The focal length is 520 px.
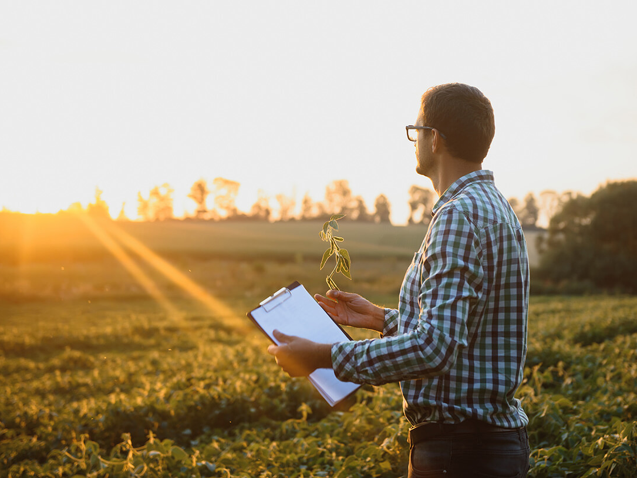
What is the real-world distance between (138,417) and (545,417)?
374 centimetres

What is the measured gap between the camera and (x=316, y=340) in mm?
1885

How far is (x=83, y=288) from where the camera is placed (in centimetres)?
2482

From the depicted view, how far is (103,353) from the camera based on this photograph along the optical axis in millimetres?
12816

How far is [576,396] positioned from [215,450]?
3.60 m

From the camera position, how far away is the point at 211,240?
41.9 metres

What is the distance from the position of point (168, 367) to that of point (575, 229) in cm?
3706

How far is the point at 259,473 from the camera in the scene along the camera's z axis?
3.36m

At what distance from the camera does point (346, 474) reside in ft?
10.2

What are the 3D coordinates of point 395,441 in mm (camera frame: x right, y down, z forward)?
(495, 1302, 3345)

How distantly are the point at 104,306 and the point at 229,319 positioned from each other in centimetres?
720

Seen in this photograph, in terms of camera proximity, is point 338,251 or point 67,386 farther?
point 67,386

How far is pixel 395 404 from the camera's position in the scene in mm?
4535

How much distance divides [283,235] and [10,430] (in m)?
40.4

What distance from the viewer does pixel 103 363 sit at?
11.3m

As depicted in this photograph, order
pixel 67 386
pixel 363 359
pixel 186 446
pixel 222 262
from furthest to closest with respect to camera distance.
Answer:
1. pixel 222 262
2. pixel 67 386
3. pixel 186 446
4. pixel 363 359

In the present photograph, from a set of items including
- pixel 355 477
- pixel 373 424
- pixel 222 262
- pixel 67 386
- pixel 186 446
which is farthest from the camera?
pixel 222 262

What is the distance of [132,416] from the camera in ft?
17.0

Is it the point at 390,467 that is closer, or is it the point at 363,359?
the point at 363,359

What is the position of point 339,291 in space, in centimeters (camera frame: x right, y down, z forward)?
(9, 23, 226)

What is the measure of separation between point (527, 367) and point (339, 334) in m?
5.40

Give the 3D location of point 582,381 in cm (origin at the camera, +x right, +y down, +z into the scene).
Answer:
(279, 150, 549)
